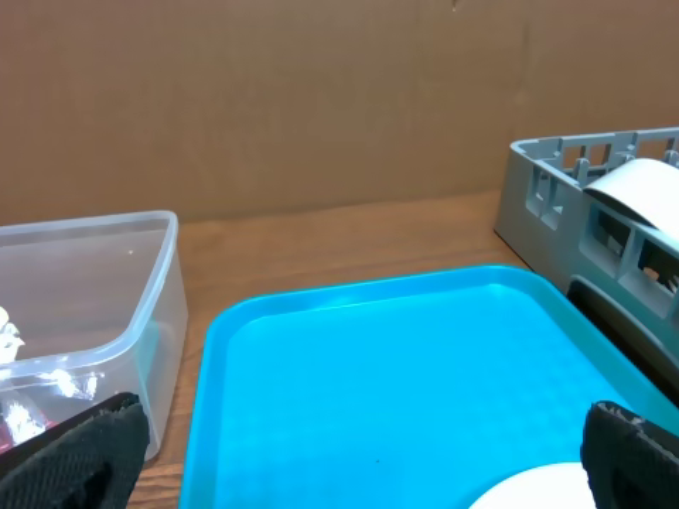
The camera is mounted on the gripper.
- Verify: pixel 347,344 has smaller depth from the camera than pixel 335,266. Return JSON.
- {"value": true}
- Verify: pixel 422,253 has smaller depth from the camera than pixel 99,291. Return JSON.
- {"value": false}
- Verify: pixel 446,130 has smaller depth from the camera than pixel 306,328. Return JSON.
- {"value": false}
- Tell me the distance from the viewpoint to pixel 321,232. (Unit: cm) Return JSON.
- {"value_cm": 56.7}
